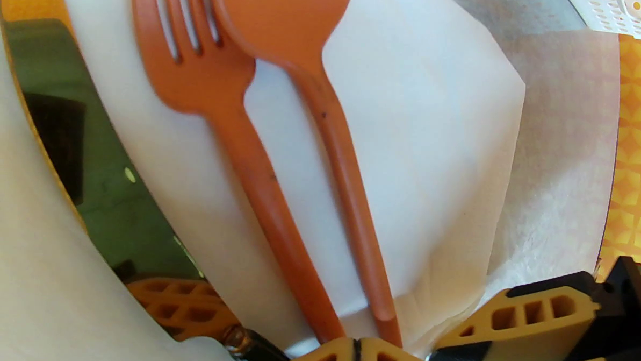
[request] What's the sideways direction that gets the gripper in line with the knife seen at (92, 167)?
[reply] left
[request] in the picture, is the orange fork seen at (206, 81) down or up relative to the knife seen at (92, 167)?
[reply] up
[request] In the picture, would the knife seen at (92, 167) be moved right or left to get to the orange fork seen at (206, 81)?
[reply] right
